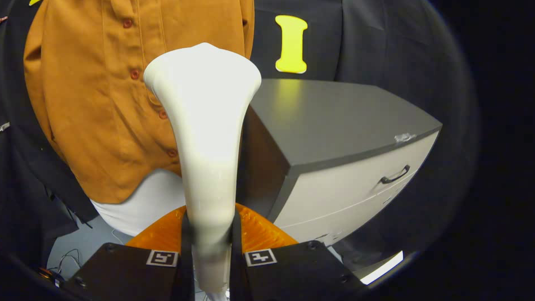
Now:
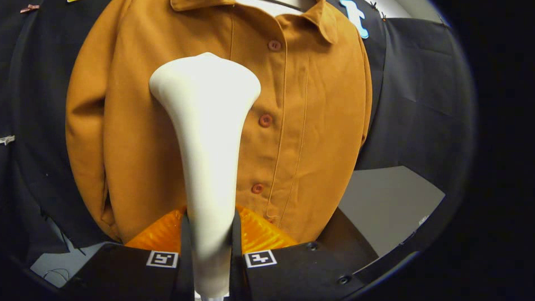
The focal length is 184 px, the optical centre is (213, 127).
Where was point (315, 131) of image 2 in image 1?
[173, 26]
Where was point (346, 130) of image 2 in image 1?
[212, 20]
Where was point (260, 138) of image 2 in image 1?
[126, 40]
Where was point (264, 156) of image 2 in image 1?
[133, 52]
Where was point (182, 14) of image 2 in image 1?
out of view
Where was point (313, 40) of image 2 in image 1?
out of view
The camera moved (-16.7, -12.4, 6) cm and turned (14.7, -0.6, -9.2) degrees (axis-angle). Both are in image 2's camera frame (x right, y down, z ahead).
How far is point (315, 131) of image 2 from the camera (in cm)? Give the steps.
In image 1: (173, 26)
Lens distortion: too large to triangulate
Estimated depth ≈ 21.5 cm
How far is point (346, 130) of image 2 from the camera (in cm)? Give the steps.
In image 1: (212, 20)
Lens distortion: too large to triangulate
Estimated depth ≈ 21.7 cm
